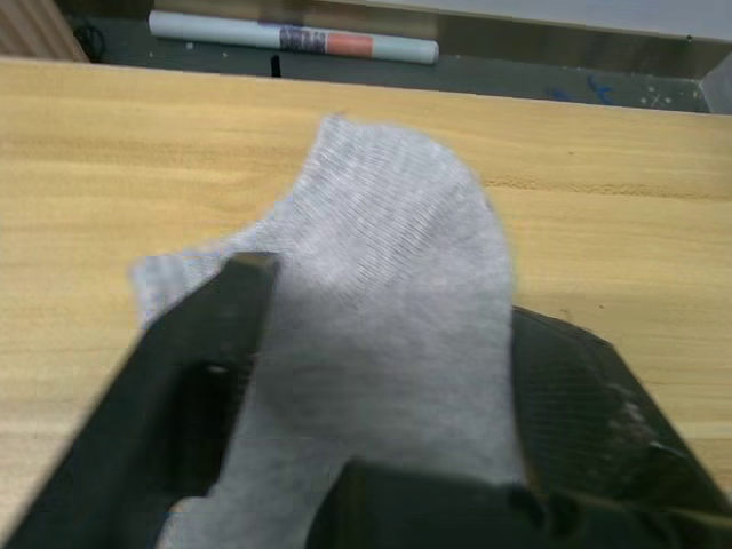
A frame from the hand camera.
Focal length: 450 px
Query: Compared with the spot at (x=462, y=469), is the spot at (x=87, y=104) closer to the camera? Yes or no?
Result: no
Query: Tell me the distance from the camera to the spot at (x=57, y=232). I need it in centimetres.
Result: around 12.2 cm
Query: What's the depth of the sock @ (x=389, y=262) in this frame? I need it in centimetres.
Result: around 10.2 cm
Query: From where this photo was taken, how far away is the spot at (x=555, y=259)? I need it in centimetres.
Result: around 11.6 cm
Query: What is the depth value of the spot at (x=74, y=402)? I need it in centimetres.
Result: around 10.3 cm
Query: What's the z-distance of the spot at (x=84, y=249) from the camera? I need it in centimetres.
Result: around 11.9 cm
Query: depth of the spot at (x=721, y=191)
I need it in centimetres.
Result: around 12.7 cm
